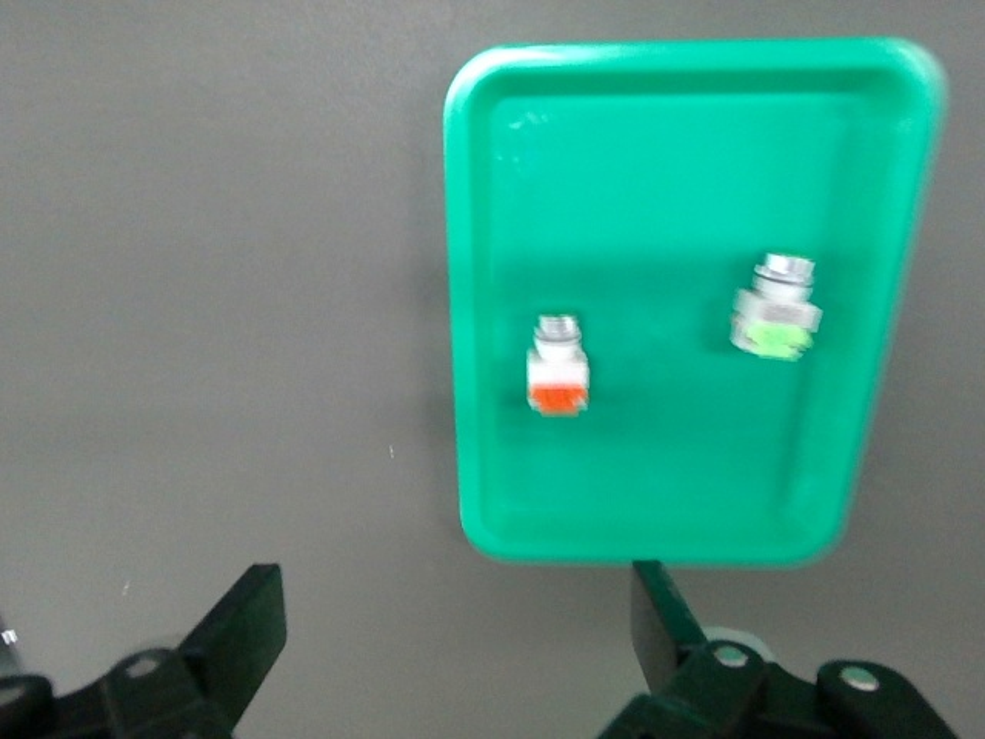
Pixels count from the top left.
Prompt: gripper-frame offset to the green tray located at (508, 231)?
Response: 0.017 m to the right, 0.133 m up and 0.218 m forward.

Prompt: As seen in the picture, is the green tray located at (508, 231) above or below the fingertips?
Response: Above.

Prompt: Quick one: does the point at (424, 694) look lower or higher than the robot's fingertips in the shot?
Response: Lower.

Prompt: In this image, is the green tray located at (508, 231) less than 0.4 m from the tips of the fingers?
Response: Yes.

